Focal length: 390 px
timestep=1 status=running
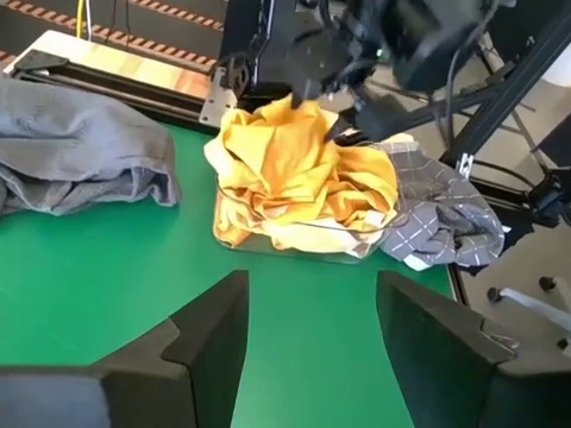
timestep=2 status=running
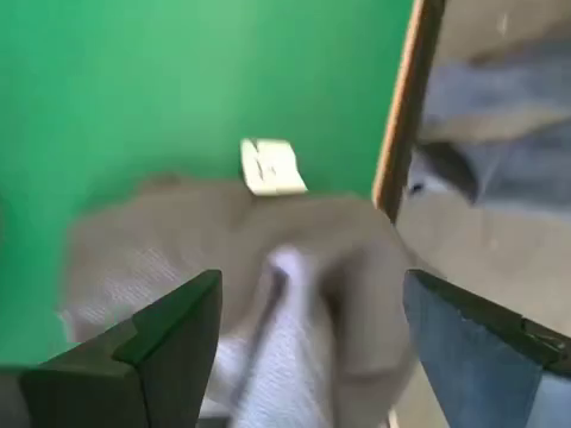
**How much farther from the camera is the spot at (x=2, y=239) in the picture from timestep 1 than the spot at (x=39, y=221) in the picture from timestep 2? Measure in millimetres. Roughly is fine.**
191

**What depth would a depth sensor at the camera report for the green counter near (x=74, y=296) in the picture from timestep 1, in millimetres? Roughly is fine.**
420

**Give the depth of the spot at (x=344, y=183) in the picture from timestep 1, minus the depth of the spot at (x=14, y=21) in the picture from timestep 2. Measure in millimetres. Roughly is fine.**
260

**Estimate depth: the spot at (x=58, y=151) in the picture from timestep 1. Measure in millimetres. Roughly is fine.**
472

